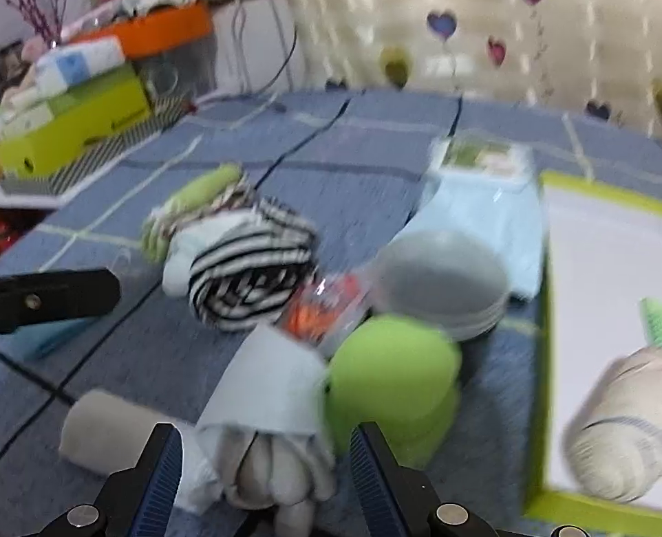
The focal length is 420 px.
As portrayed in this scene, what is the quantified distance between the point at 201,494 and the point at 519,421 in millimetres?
159

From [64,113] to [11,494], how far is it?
1.977 ft

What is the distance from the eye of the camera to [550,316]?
209mm

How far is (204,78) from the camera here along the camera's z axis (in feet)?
2.76

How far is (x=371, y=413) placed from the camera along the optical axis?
0.14 metres

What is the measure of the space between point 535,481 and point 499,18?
0.68 meters

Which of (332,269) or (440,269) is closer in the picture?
(440,269)

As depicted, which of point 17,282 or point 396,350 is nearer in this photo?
point 17,282

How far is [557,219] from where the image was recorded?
0.33 meters

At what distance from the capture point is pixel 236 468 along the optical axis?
0.15 metres

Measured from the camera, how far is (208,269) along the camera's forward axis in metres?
0.24

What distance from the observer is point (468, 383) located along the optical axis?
0.708 ft

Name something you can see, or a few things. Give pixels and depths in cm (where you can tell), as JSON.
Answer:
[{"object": "green ball", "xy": [392, 379], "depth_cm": 15.4}, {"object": "green-rimmed tray", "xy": [629, 516]}, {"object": "beige sock roll", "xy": [622, 434]}]

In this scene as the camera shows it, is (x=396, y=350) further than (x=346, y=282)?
No

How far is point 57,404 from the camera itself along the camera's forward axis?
22.1cm

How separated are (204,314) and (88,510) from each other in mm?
185

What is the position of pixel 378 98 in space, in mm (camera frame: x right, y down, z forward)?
(80, -265, 621)

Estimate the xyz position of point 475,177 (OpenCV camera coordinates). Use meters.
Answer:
(0.089, -0.056, 0.245)
